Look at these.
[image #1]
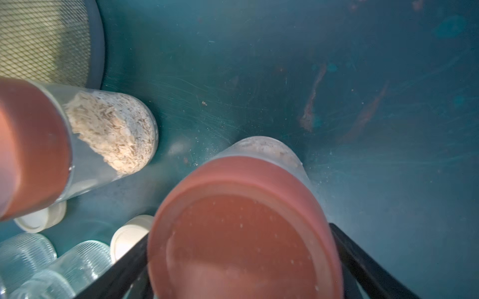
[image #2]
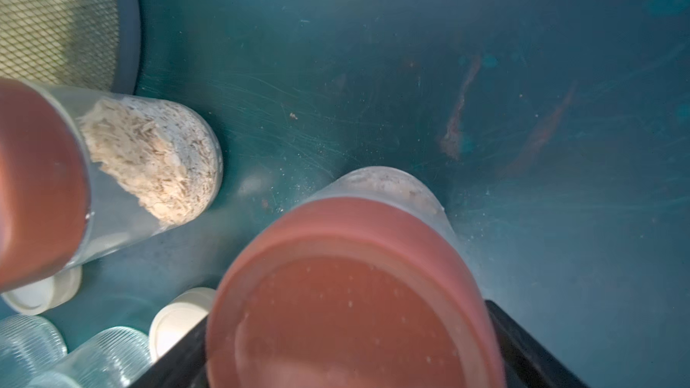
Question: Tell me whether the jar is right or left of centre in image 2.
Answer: left

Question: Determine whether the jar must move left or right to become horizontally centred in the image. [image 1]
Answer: right

